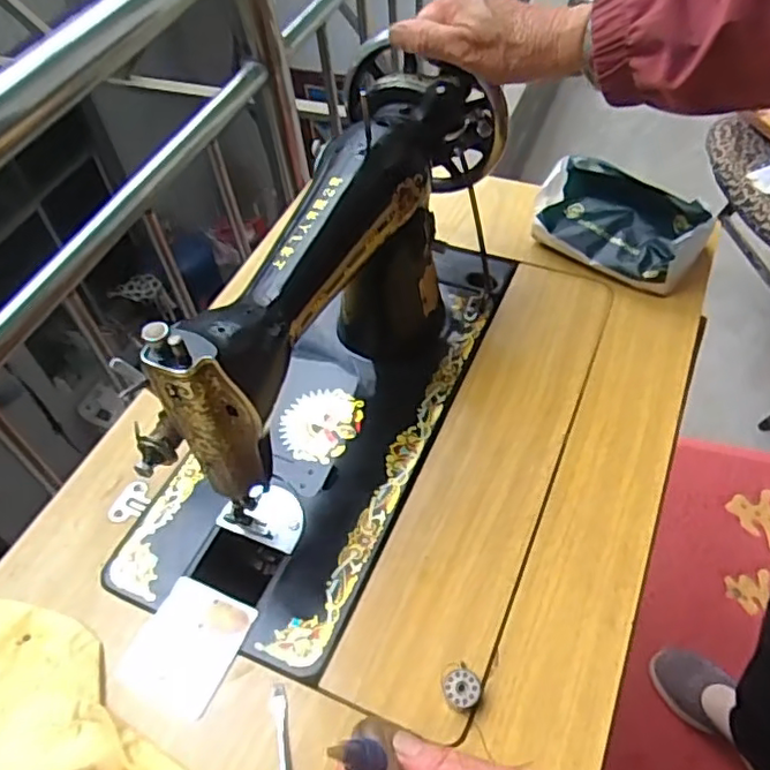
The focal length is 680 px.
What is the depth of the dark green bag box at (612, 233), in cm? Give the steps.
Edges: (541, 186), (700, 254)
True size: about 16.2 cm
Size in the image = sqrt((700 - 541)^2 + (254 - 186)^2) = 173 px
Depth = focal length * true size / size in the image = 680 * 16.2 / 173 = 63.7 cm
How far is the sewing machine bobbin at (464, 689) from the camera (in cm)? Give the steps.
Edges: (462, 666), (462, 712)
True size: about 2.8 cm
Size in the image = 712 - 666 = 46 px
Depth = focal length * true size / size in the image = 680 * 2.8 / 46 = 41.4 cm
